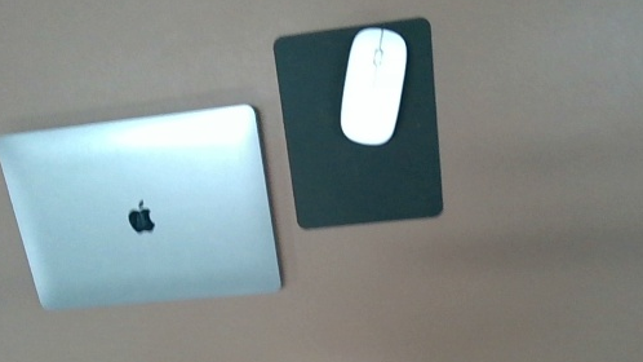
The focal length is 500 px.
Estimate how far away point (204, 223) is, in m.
0.572
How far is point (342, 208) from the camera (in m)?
0.564
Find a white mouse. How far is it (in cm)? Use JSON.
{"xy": [377, 62], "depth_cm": 50.2}
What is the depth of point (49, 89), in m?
0.552
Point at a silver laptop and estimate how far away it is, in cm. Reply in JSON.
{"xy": [138, 210], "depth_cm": 57.4}
